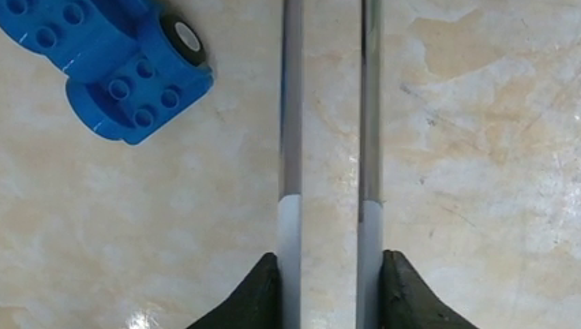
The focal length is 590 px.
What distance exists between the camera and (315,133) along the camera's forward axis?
284mm

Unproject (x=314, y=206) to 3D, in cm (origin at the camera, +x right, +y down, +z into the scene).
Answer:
(1.3, 2.2, 29.9)

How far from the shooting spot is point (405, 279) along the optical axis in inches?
4.71

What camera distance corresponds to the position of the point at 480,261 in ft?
0.97

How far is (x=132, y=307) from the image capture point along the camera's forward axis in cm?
34.1

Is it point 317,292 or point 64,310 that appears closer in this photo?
point 317,292

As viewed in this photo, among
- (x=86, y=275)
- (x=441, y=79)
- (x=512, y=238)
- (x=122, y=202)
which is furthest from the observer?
(x=86, y=275)

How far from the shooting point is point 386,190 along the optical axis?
0.29 meters

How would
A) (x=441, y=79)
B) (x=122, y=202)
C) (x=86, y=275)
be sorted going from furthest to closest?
(x=86, y=275)
(x=122, y=202)
(x=441, y=79)

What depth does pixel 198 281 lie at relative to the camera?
32.7 centimetres

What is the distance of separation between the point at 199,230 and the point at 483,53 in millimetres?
167

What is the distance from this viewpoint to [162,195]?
1.017 feet

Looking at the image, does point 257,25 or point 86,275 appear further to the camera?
point 86,275

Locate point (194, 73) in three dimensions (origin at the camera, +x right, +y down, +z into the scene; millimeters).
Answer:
(-41, -39, 258)

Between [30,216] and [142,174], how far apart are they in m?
0.07

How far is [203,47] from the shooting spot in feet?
0.91

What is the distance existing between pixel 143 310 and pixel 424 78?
0.670 feet

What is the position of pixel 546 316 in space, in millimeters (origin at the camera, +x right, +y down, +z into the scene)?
(136, 81, 301)

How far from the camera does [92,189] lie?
1.033 ft

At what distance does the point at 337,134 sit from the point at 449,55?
0.207ft

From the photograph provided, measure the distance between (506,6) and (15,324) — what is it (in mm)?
323
